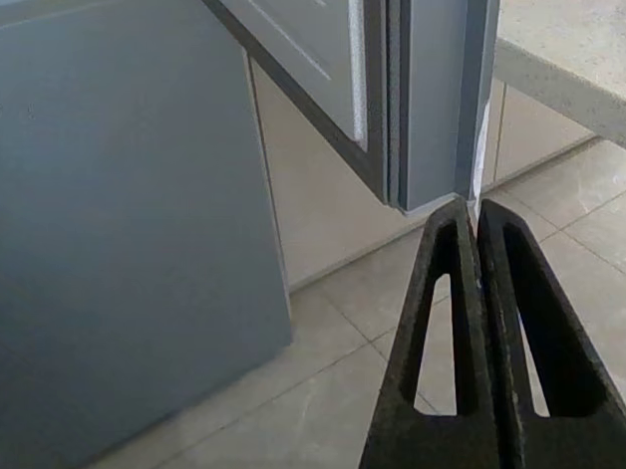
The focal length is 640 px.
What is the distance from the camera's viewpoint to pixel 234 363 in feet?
3.996

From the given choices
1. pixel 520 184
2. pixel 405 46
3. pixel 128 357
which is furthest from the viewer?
pixel 520 184

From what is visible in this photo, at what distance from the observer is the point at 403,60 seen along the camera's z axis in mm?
379

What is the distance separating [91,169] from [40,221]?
96 mm

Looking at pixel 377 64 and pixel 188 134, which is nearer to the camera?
pixel 377 64

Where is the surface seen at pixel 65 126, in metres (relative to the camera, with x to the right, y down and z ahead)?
(-0.297, -0.131, 0.845)

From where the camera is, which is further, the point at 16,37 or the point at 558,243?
the point at 558,243

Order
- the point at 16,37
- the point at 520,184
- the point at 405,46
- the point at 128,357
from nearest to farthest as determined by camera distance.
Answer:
the point at 405,46 < the point at 16,37 < the point at 128,357 < the point at 520,184

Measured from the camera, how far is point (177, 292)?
3.565ft

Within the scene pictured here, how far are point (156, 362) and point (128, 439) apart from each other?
184 millimetres

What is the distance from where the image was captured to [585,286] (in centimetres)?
131.1

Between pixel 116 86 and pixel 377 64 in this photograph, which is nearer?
pixel 377 64

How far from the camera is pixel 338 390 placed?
1203mm

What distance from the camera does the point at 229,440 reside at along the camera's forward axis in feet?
3.830

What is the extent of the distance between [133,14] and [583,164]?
1.155 meters

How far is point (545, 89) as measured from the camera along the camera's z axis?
498 millimetres

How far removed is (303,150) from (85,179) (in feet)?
1.313

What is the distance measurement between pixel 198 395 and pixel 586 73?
0.949 m

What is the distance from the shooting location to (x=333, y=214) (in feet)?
4.268

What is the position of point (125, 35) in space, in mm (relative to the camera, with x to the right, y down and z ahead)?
(-223, -242, 828)

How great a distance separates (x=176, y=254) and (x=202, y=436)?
355 millimetres

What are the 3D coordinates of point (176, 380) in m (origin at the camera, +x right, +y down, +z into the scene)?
(-0.230, 0.255, 1.166)

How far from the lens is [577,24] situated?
533 millimetres
